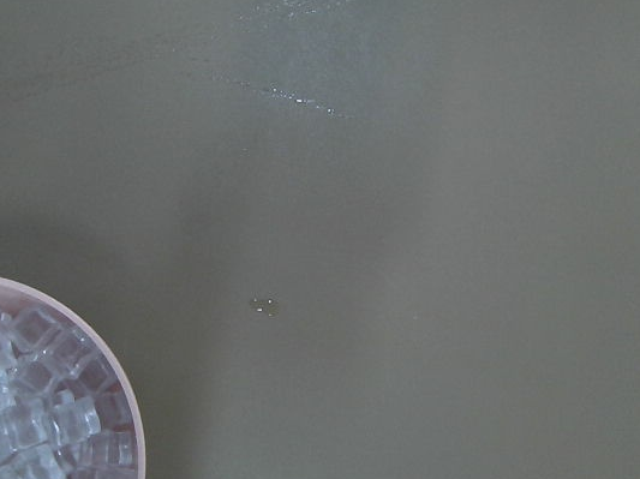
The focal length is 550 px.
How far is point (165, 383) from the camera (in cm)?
38.3
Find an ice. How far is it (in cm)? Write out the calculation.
Pixel: (76, 419)
Opposite edges: (67, 403), (78, 441)
Apparent size = sqrt((78 - 67)^2 + (441 - 403)^2) = 40 px
True size: about 2.3 cm
Depth = focal length * true size / apparent size = 550 * 2.3 / 40 = 31.6 cm
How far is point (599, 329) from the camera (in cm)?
41.1
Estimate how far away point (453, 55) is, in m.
0.426
